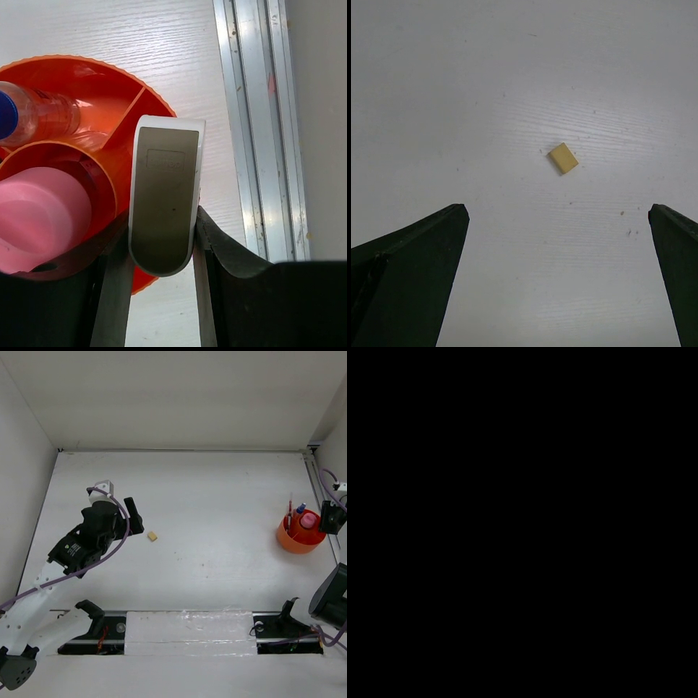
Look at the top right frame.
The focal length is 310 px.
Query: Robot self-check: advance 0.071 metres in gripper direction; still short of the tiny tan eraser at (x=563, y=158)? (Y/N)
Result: Y.
